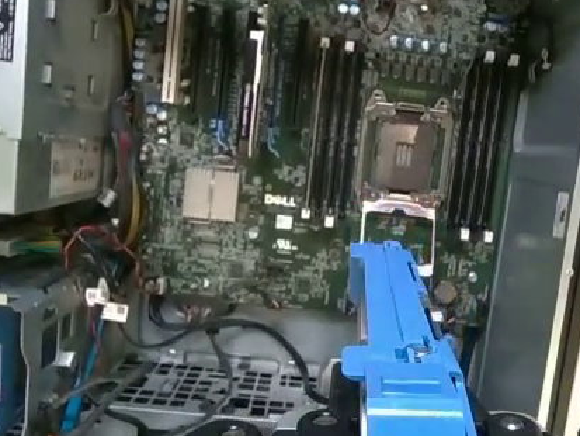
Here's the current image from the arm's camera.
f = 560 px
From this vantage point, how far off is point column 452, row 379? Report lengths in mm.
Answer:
126
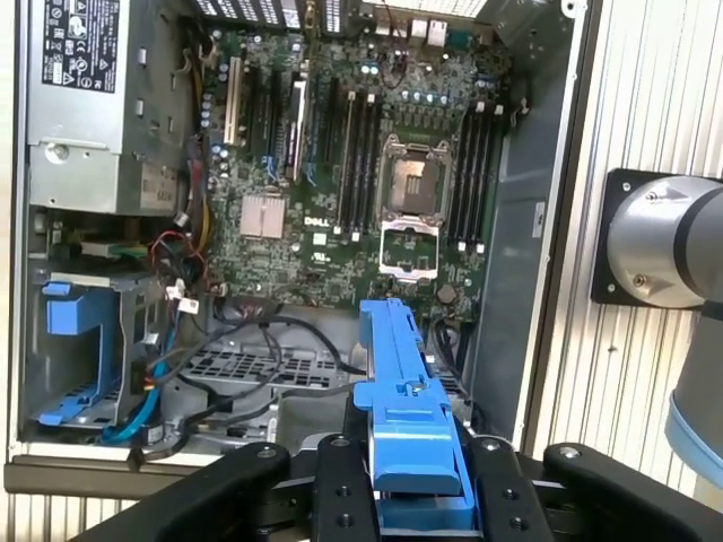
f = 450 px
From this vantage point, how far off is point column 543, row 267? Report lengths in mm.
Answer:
363
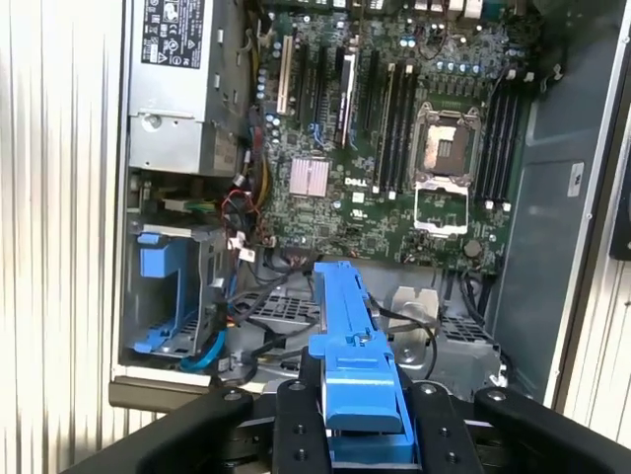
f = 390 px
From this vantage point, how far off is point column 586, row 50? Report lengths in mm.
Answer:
363
